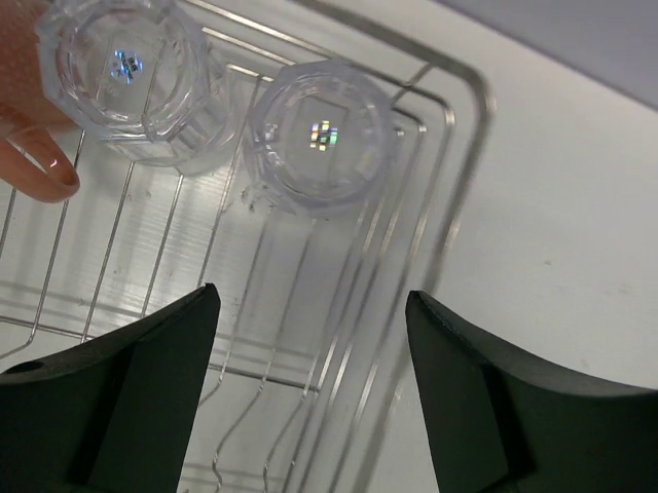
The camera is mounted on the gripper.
Is the gripper more to the left than the terracotta-orange mug is?

Nope

How far is the dish rack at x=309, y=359 from my fingertips, in cm? Number only.

18.0

find the forward offset of the terracotta-orange mug from the fingertips along the gripper's axis
I need it in cm. Number only.

8.6

